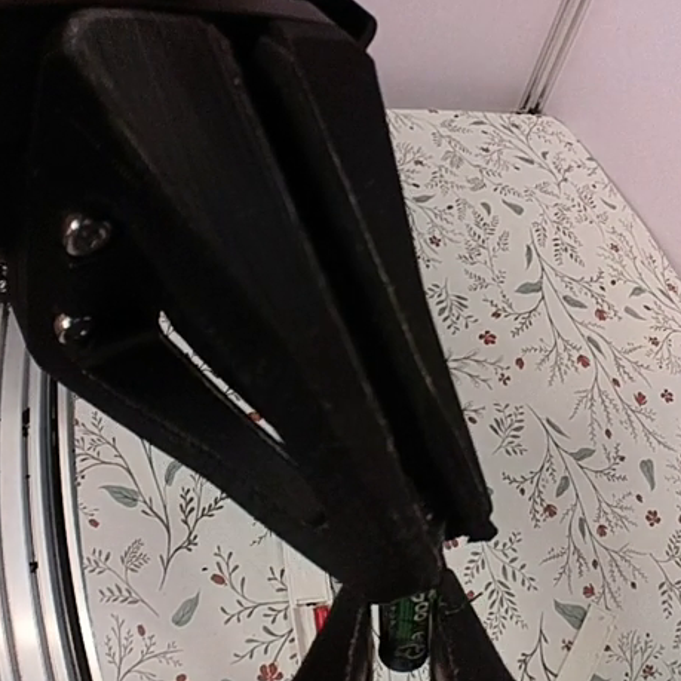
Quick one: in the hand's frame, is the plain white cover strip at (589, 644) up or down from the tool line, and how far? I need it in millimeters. down: 280
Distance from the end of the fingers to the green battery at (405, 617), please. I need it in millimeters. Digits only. 17
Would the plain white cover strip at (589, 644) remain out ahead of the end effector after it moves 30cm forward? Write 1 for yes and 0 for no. 0
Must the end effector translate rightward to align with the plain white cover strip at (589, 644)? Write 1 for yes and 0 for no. 1
